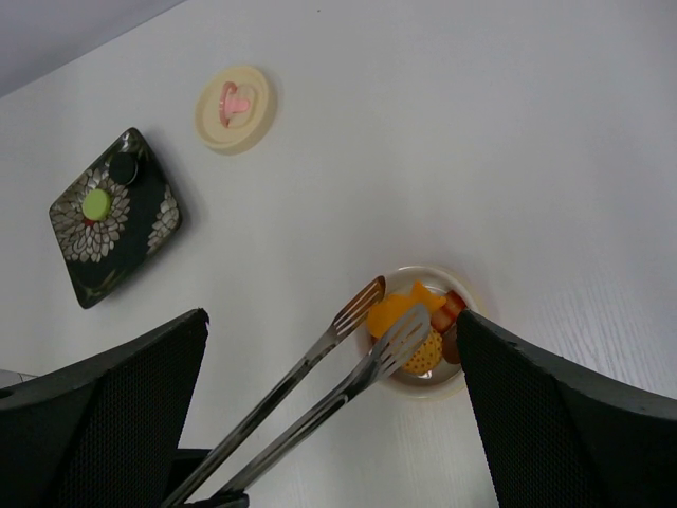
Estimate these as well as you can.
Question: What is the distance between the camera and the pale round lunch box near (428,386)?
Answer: Looks like 35.5 cm.

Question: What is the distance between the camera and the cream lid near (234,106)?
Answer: Looks like 51.4 cm.

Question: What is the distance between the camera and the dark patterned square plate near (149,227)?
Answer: Looks like 54.0 cm.

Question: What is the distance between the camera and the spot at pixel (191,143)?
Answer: Looks like 55.4 cm.

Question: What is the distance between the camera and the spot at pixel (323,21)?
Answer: Looks like 51.3 cm.

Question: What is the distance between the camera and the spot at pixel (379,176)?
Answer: Looks like 44.3 cm.

